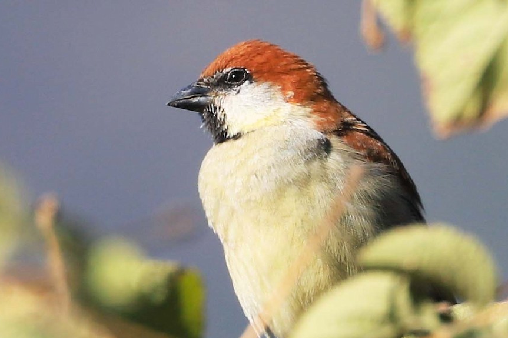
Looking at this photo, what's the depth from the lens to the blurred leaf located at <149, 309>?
approx. 14.3in

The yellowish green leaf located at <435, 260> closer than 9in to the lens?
no

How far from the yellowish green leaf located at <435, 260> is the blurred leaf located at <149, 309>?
approx. 3.2in

